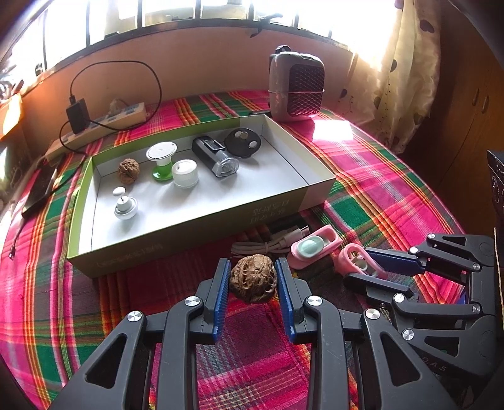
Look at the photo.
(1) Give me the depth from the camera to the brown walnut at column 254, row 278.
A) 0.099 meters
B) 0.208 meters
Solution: A
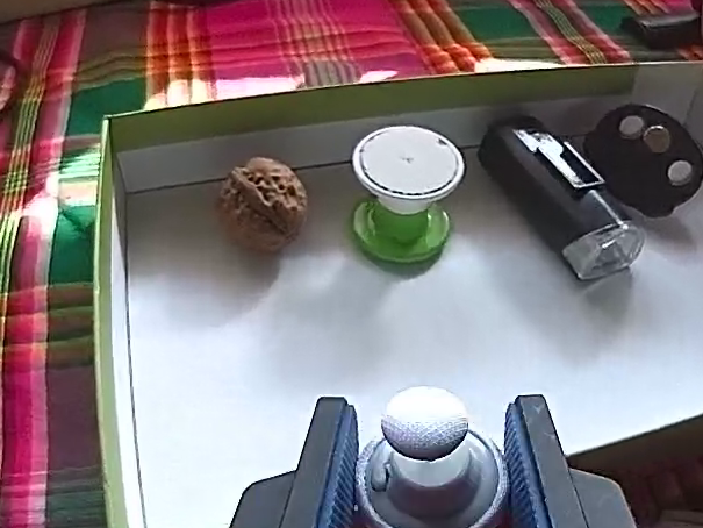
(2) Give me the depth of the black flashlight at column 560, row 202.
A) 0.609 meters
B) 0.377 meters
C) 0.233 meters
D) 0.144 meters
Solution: C
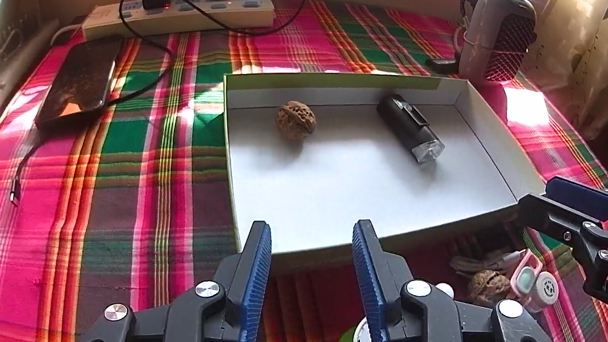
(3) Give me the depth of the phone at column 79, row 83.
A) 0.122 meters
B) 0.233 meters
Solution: B
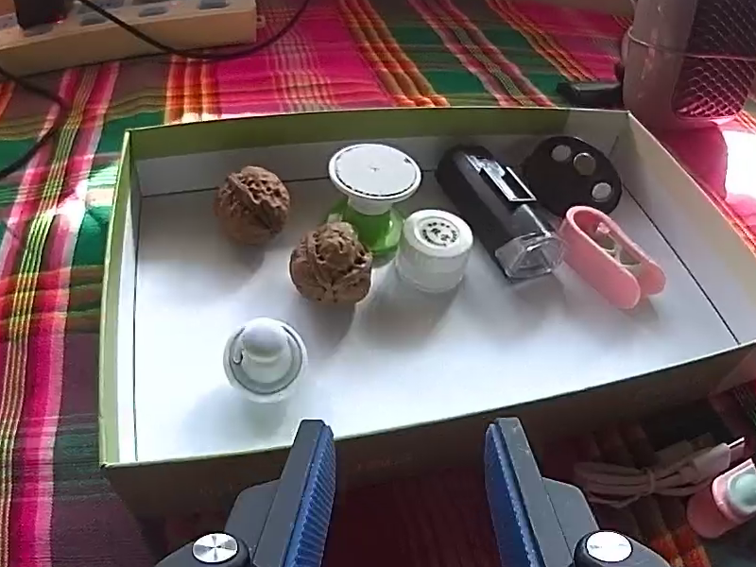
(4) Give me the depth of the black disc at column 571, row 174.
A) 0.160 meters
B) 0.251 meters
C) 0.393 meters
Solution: B
